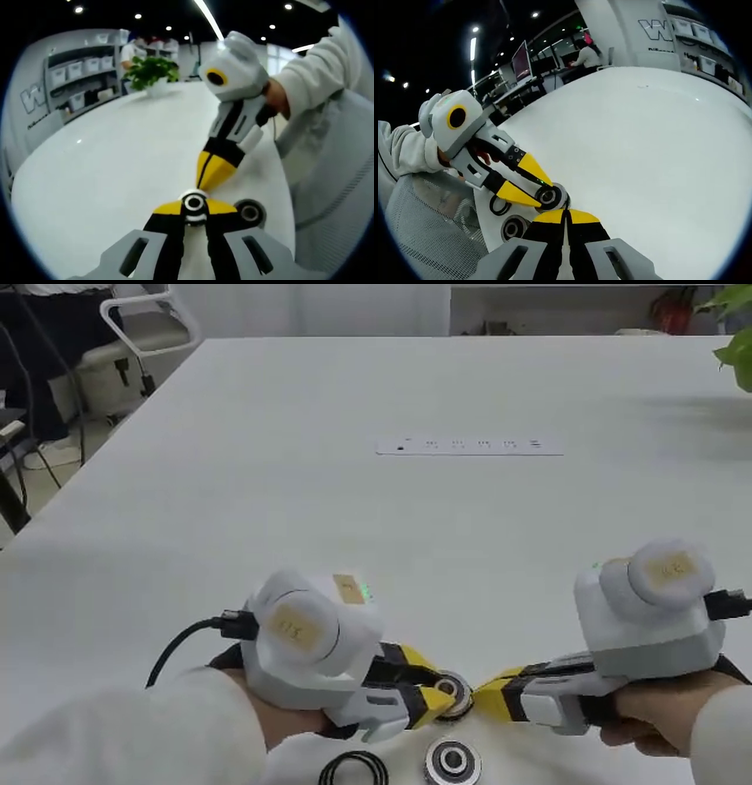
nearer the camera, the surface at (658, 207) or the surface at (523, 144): the surface at (658, 207)
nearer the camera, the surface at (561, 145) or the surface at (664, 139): the surface at (664, 139)
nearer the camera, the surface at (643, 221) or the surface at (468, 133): the surface at (643, 221)
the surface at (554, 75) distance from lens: 183 cm
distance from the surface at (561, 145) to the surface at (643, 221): 18 cm
